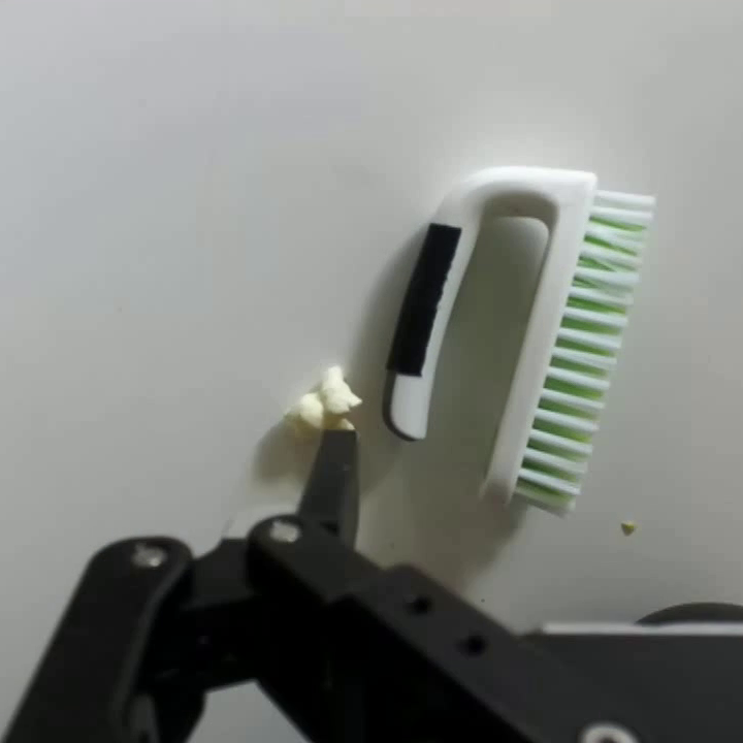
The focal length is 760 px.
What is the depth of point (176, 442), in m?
0.248
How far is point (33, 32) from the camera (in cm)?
22.1
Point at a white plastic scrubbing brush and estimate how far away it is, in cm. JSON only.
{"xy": [596, 220], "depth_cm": 22.8}
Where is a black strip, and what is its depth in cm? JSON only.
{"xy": [413, 331], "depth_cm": 23.2}
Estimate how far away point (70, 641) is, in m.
0.091
